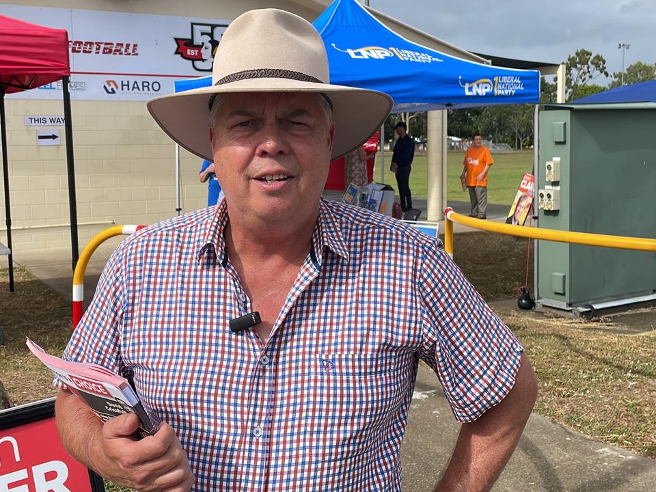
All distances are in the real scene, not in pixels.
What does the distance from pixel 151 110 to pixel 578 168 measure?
6.29m

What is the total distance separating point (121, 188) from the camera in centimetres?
1274

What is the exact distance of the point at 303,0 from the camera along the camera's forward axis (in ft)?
45.4

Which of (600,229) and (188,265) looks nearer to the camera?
(188,265)

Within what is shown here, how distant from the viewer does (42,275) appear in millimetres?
10410

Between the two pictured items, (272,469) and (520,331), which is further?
(520,331)

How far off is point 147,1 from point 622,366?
9.77m

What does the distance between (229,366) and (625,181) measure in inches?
280

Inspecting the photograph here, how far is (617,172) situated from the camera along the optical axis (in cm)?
773

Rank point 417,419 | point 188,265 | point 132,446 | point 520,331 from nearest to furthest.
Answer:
point 132,446 < point 188,265 < point 417,419 < point 520,331

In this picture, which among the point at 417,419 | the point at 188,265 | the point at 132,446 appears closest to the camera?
the point at 132,446

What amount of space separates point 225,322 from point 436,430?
3.30 metres

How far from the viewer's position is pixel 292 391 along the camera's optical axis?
1.50 metres

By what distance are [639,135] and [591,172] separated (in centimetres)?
75

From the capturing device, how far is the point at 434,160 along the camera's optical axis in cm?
1583

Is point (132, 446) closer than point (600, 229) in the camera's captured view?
Yes

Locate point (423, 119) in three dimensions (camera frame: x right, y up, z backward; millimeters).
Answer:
(9101, 12062, -74235)

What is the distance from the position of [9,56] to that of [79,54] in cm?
650

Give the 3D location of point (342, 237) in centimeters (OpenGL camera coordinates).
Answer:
(3, 2, -160)

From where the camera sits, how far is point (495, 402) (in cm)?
159

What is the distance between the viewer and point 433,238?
5.38 feet

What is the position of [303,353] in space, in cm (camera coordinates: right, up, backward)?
(-5, -21, -152)

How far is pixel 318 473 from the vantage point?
151cm
